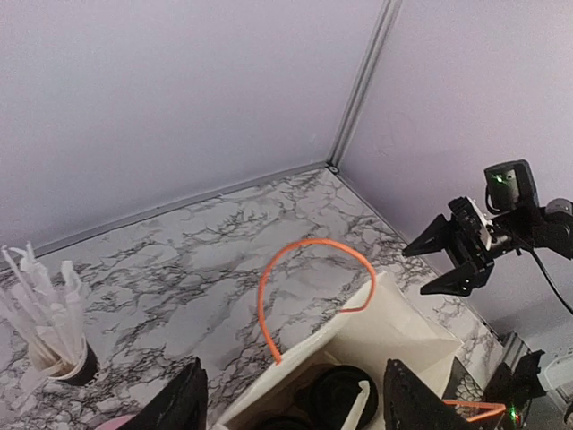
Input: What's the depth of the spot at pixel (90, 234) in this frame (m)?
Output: 0.541 m
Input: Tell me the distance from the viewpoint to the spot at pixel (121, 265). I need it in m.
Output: 0.512 m
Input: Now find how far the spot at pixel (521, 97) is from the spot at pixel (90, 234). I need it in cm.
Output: 94.3 cm
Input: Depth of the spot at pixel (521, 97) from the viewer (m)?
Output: 0.463 m
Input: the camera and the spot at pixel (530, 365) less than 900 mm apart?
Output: yes
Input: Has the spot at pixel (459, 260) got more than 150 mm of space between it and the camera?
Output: yes
